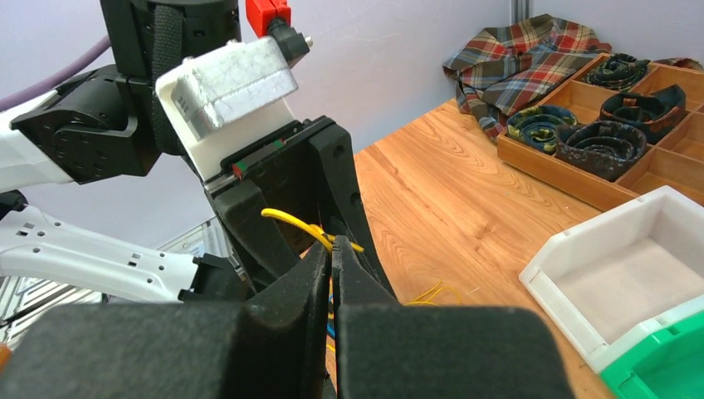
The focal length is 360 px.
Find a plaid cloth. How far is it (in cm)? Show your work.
Pixel: (519, 58)
Endpoints: (459, 107), (570, 22)
Apparent size = √((570 - 459)² + (107 - 22)²) = 140 px
Physical size ≈ 26.3 cm
Depth = focal length × physical size / apparent size = 360 × 26.3 / 140 = 67.6 cm
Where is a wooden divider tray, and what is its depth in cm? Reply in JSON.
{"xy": [671, 165], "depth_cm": 45.1}
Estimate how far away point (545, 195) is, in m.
0.53
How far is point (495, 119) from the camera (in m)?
0.64
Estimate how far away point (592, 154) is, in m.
0.45
